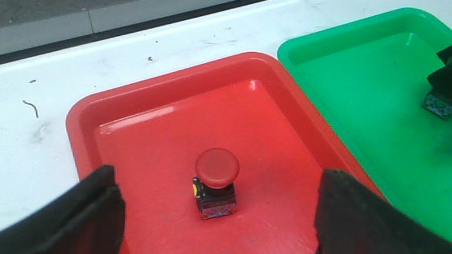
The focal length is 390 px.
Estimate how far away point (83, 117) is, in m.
0.430
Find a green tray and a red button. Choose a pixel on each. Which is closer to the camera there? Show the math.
Green tray: at (362, 70), depth ≈ 53.7 cm
Red button: at (217, 163), depth ≈ 33.9 cm
Compare the depths: 33.9 < 53.7
Closer to the camera: red button
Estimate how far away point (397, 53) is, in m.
0.562
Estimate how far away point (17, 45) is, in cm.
51.1
